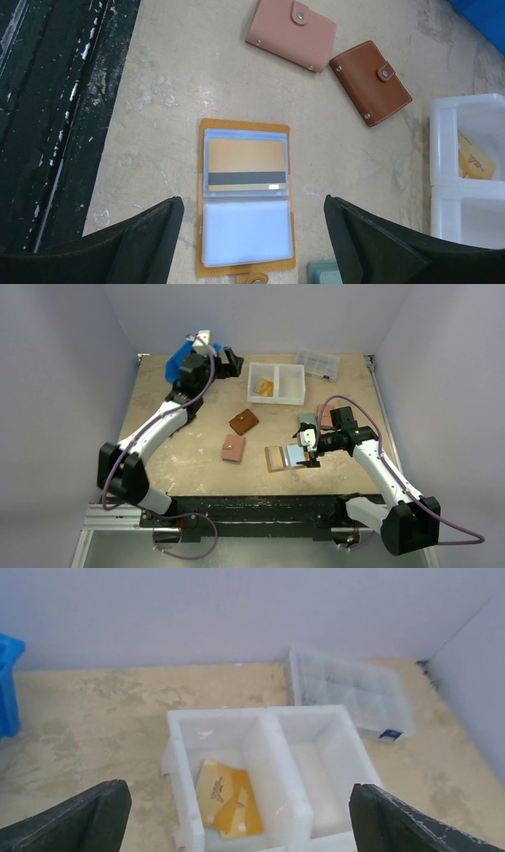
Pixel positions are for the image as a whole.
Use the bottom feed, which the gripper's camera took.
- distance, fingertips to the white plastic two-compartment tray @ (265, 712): 33.3 cm
